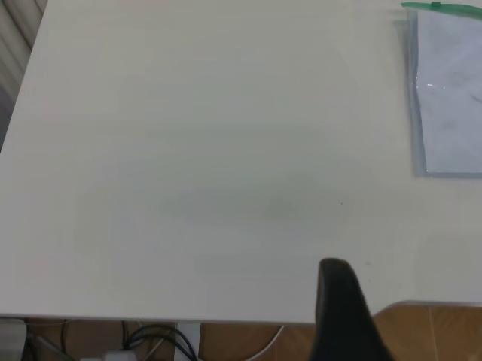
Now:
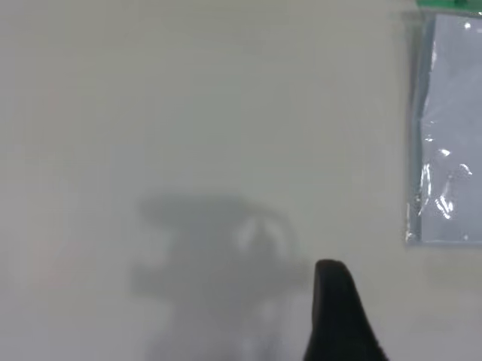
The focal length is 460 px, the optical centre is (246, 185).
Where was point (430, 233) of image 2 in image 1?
[434, 165]
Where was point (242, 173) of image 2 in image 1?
[268, 123]
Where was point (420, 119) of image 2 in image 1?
[415, 84]
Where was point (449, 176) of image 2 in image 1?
[445, 122]
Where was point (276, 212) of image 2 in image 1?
[297, 151]
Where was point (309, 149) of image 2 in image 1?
[323, 106]
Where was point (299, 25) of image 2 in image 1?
[311, 26]
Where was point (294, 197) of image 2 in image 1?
[313, 140]
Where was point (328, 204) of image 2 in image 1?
[342, 144]
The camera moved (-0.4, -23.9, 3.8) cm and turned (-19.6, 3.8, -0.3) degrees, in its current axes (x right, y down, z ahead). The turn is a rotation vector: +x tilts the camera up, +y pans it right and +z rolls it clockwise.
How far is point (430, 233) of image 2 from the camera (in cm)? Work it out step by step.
Match in image 1: (434, 165)
Lens distortion: small
Without the rotation = (434, 165) rotated by (19.6, -3.8, 0.3) degrees = (412, 2)
Parallax in y = 2 − 233 = -231 px
Pixels from centre = 2 − 185 = -183 px
Depth = (focal length × move down − pixels from centre × move ahead) ÷ parallax = (460 × (-23.9) − (-183) × 3.8) ÷ (-231) = (-10994 − (-695.4)) ÷ (-231) = -10298.6 ÷ (-231) = 44.6 cm
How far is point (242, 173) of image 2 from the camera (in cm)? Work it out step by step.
Match in image 1: (268, 123)
Lens distortion: small
Without the rotation = (268, 123) rotated by (19.6, -3.8, 0.3) degrees = (239, -52)
Parallax in y = -52 − 173 = -225 px
Pixels from centre = -52 − 185 = -237 px
Depth = (focal length × move down − pixels from centre × move ahead) ÷ parallax = (460 × (-23.9) − (-237) × 3.8) ÷ (-225) = (-10994 − (-900.6)) ÷ (-225) = -10093.4 ÷ (-225) = 44.9 cm
